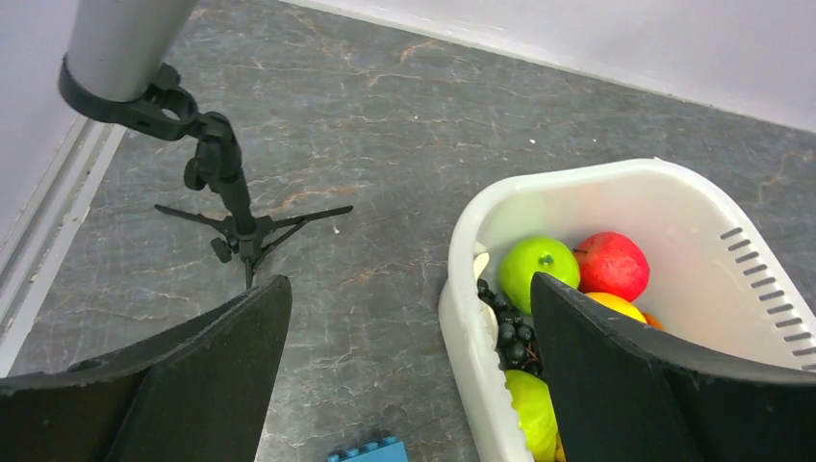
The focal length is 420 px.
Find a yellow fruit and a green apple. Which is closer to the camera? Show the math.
Yellow fruit: pixel (528, 389), depth ~ 34.3 cm
Green apple: pixel (539, 254), depth ~ 38.7 cm
Compare the depths: 34.3 < 38.7
Answer: yellow fruit
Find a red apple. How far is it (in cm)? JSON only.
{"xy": [613, 264], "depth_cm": 40.4}
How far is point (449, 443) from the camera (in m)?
0.370
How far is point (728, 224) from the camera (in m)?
0.361
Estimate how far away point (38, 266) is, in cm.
36.1
